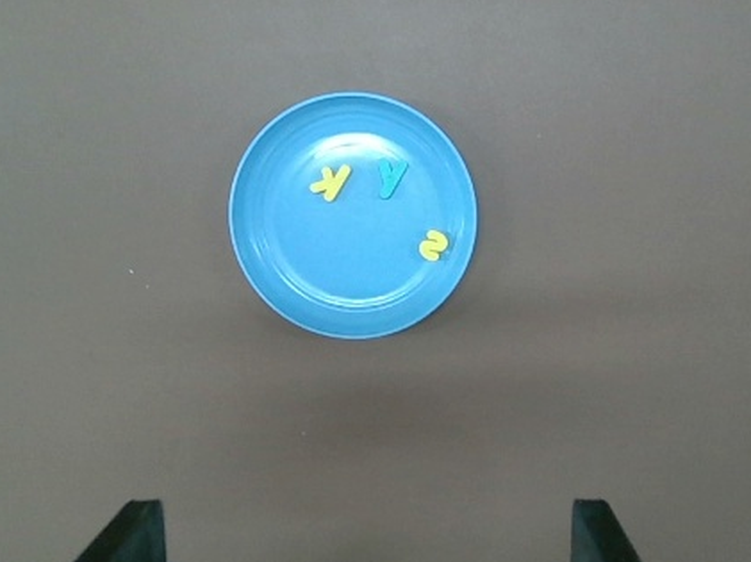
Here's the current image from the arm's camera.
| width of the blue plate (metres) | 0.20 |
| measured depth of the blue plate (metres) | 0.57 |
